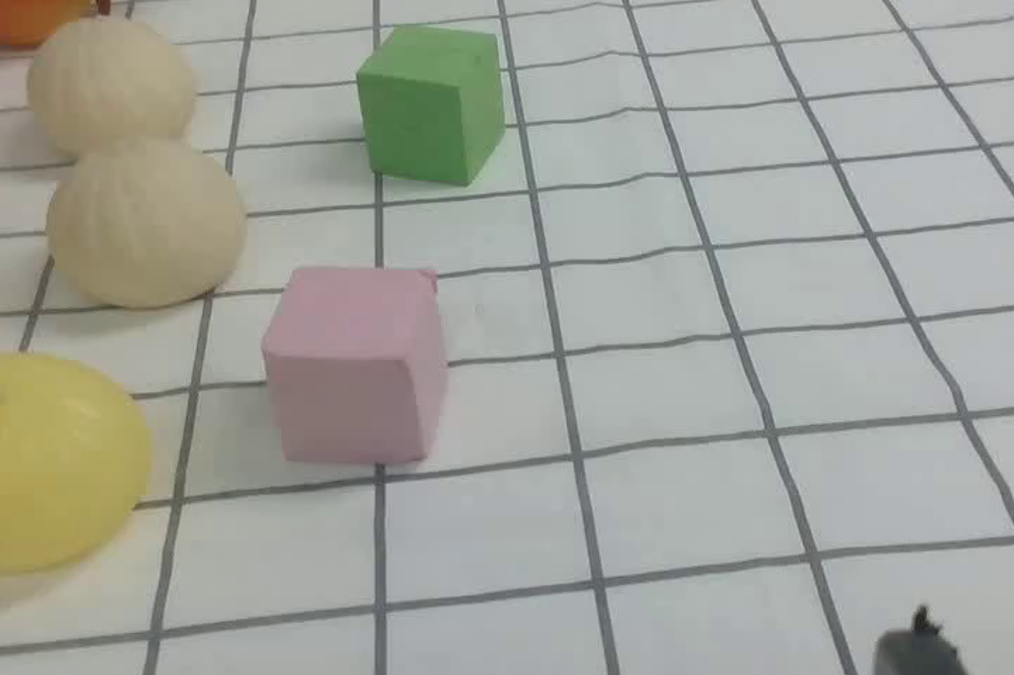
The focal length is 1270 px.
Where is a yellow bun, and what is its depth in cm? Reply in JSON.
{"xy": [18, 445], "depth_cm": 26.9}
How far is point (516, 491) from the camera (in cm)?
30.1
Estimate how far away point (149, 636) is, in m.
0.274
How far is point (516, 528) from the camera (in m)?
0.292
